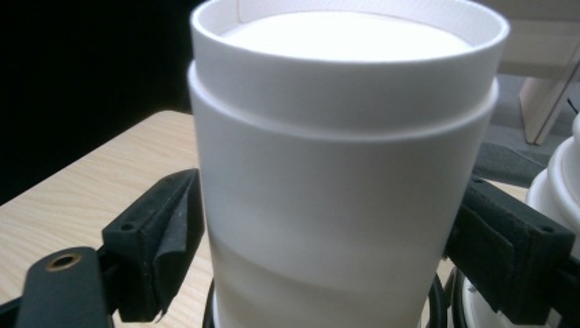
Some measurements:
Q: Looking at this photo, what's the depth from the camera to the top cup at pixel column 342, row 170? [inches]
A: 1.9 in
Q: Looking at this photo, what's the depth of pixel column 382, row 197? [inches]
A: 2.1 in
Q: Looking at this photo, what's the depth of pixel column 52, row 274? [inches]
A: 2.3 in
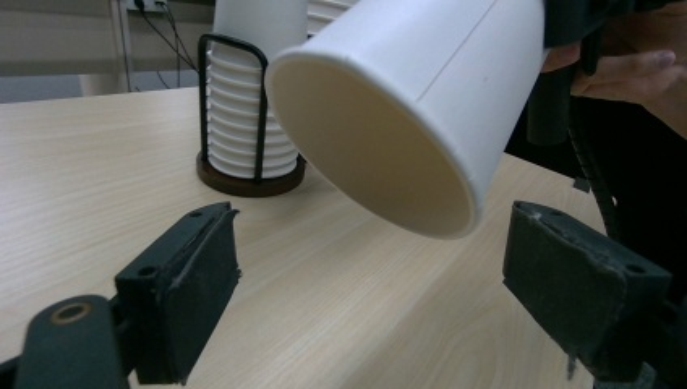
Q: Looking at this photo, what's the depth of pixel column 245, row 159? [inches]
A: 11.7 in
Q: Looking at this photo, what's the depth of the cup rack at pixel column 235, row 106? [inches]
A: 10.9 in
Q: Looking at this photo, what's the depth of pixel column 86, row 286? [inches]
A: 8.0 in
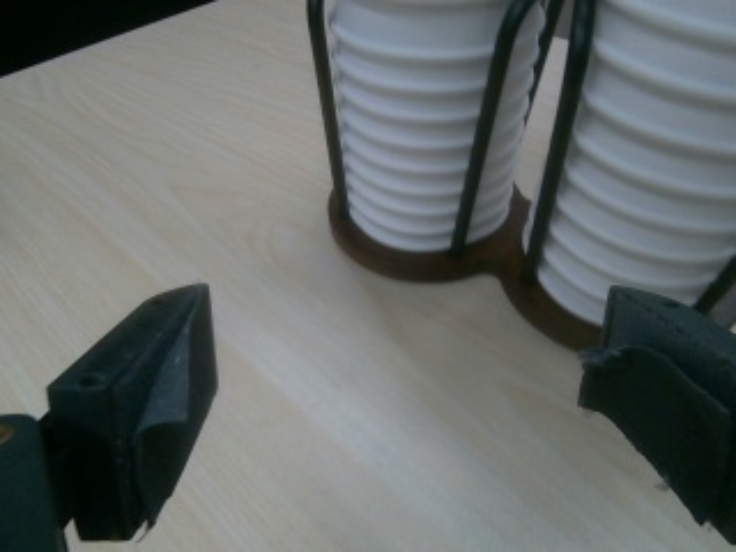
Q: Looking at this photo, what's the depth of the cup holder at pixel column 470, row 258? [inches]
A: 9.6 in
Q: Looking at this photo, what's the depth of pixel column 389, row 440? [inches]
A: 7.7 in
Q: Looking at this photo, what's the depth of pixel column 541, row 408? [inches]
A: 7.9 in
